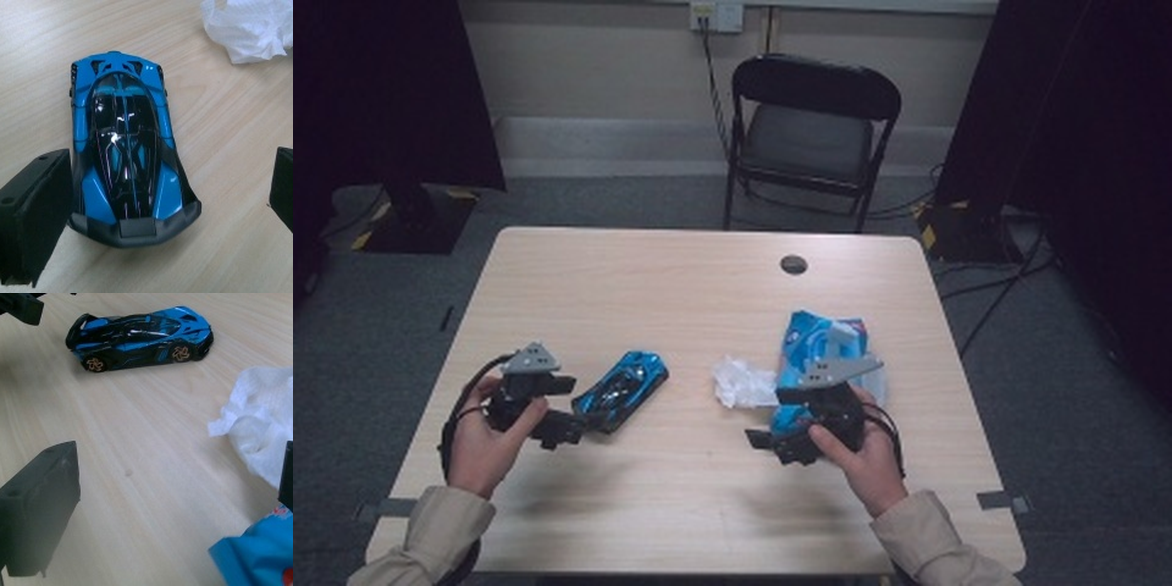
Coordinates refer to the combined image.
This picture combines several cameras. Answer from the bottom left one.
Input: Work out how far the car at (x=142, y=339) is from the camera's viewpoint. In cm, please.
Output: ~26.3 centimetres.
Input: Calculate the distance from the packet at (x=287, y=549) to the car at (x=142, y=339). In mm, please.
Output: ~223 millimetres.
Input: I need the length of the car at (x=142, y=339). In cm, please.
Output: ~14.9 centimetres.
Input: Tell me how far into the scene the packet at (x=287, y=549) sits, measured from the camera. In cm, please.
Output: ~10.3 centimetres.
